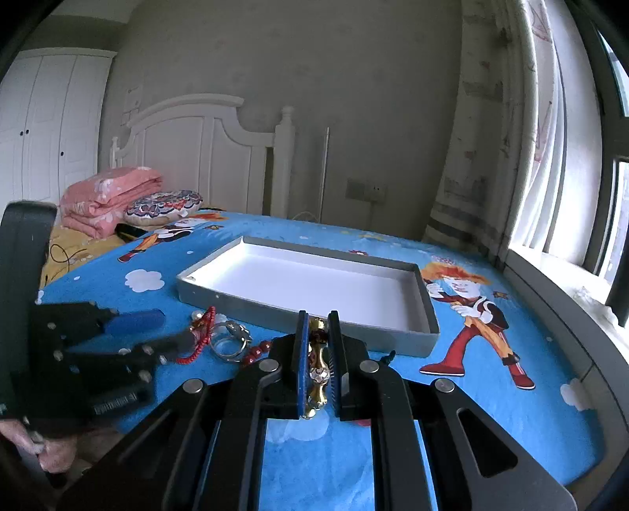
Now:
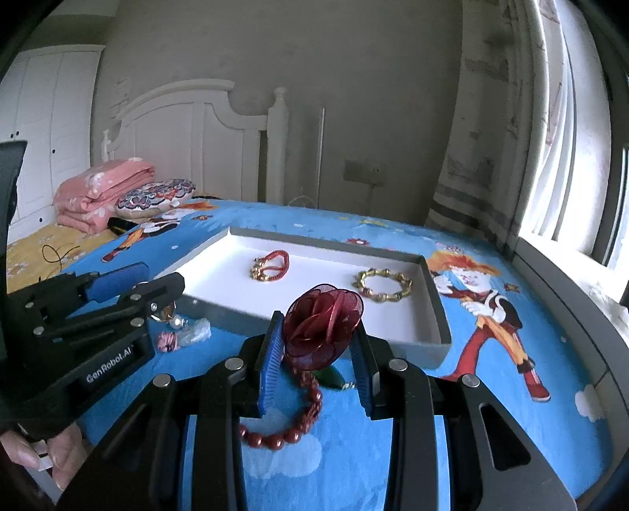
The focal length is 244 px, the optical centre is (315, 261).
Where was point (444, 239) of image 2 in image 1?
[438, 252]
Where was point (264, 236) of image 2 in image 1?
[274, 245]
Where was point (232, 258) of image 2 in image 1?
[244, 263]
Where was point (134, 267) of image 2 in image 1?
moved
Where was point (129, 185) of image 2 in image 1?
[138, 193]
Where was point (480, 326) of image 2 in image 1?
[468, 326]
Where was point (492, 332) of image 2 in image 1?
[479, 330]
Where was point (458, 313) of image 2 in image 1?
[447, 314]
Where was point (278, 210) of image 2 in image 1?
[285, 223]
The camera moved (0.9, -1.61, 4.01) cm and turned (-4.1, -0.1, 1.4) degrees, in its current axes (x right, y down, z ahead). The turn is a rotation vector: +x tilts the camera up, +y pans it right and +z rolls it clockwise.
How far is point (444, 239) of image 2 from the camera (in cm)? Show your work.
Same point in image 1: (438, 252)
Lens distortion: too large to triangulate
Depth ≈ 48.7 cm
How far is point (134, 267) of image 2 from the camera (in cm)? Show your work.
Same point in image 1: it moved, so can't triangulate
Depth ≈ 15.1 cm
